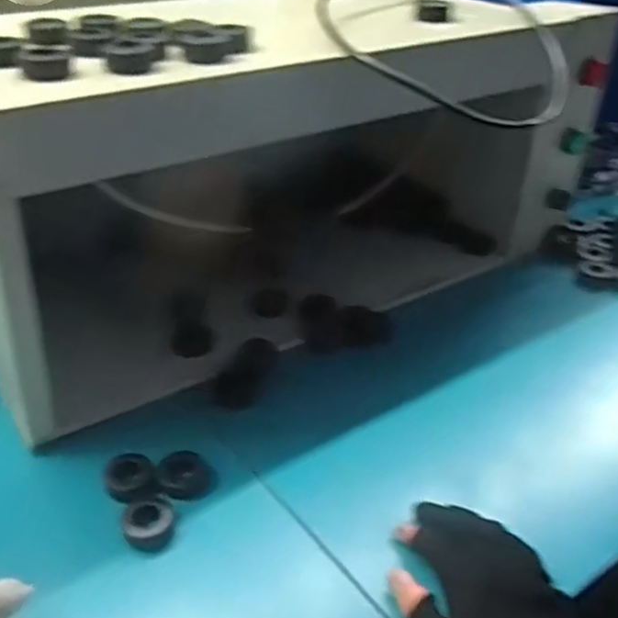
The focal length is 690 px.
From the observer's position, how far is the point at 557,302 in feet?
2.634

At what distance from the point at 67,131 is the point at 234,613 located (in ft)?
1.148

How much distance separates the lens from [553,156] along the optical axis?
82.3 centimetres

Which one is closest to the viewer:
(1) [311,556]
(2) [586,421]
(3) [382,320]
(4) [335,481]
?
(1) [311,556]

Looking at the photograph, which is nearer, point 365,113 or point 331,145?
point 365,113

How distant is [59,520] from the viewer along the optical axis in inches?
21.06

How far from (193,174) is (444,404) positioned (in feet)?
1.127

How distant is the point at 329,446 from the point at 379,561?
12.7 centimetres

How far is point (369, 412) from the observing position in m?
0.641

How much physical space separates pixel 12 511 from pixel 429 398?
382 mm

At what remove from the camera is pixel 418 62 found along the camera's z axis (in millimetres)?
713

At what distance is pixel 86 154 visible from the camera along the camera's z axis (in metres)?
0.489

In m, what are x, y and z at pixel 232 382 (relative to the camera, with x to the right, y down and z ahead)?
(-0.070, 0.066, 0.623)

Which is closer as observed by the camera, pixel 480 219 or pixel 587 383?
pixel 587 383

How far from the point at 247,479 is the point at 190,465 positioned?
0.150 ft

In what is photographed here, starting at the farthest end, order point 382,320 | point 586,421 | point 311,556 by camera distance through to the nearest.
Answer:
1. point 382,320
2. point 586,421
3. point 311,556

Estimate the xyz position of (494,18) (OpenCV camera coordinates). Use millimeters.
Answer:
(189, -297, 706)

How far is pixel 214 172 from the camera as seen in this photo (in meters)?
0.724

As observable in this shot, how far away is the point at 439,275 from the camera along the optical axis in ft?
2.699

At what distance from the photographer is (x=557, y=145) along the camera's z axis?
2.695 feet

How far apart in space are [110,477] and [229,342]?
189mm

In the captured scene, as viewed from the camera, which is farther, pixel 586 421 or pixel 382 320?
pixel 382 320

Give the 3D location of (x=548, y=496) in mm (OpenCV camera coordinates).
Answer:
(184, 144, 550)
